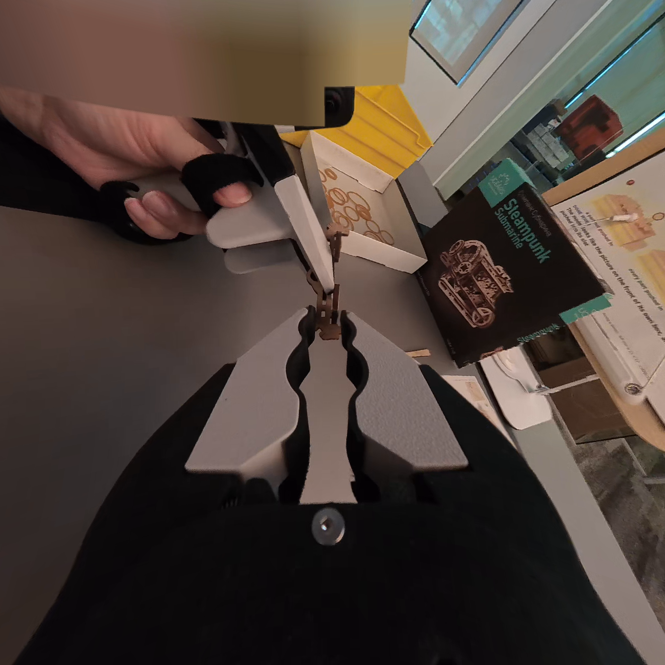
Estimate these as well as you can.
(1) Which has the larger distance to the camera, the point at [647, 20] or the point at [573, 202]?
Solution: the point at [647, 20]
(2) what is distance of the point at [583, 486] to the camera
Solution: about 0.43 metres
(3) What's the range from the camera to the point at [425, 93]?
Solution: about 2.64 metres
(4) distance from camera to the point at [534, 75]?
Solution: about 2.36 metres
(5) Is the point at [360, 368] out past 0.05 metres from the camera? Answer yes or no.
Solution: yes
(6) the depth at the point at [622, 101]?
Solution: about 3.09 metres
